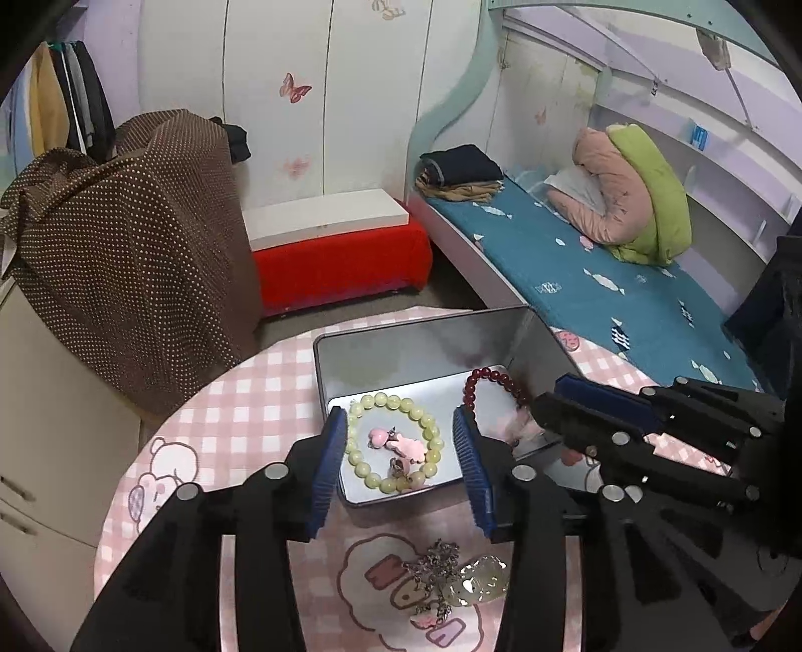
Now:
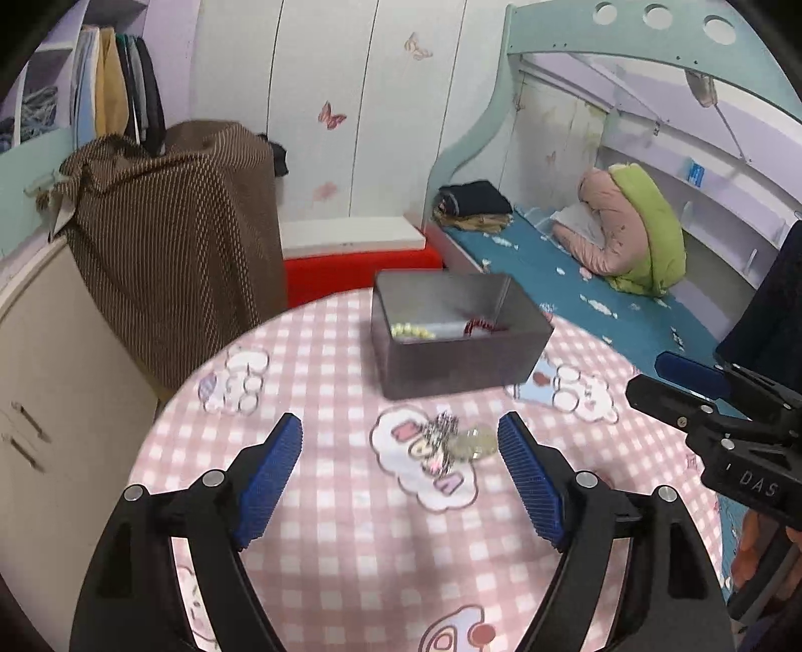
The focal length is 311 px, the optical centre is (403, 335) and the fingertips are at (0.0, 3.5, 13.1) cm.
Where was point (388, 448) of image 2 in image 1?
[363, 598]
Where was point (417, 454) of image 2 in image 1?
[403, 602]
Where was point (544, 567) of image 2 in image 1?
out of view
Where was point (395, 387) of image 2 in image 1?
[365, 510]
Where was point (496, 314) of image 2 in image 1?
[510, 355]
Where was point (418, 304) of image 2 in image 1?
[398, 359]
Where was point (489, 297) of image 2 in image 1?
[501, 337]
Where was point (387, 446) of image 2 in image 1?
[361, 594]
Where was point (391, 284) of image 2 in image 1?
[353, 345]
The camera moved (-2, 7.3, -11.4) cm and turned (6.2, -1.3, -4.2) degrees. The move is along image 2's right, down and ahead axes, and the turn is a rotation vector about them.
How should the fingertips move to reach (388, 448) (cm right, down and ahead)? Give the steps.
In image 1: (363, 598)
Lens distortion: too large to triangulate
Estimated depth ≈ 22.5 cm
Right of the camera ≈ -1.1 cm
Down from the camera ≈ 8.6 cm
From the fingertips = (right, down, depth) - fingertips = (-1.1, 8.6, 22.5) - (0.0, 3.5, 13.1) = (-1.1, 5.1, 9.4) cm
Would closing now pinch that exact spot? no
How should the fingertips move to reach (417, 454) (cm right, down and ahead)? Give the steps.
In image 1: (403, 602)
Lens distortion: too large to triangulate
Estimated depth ≈ 22.4 cm
Right of the camera ≈ 1.1 cm
Down from the camera ≈ 9.0 cm
From the fingertips = (right, down, depth) - fingertips = (1.1, 9.0, 22.4) - (0.0, 3.5, 13.1) = (1.1, 5.5, 9.3) cm
Would closing now pinch that exact spot? no
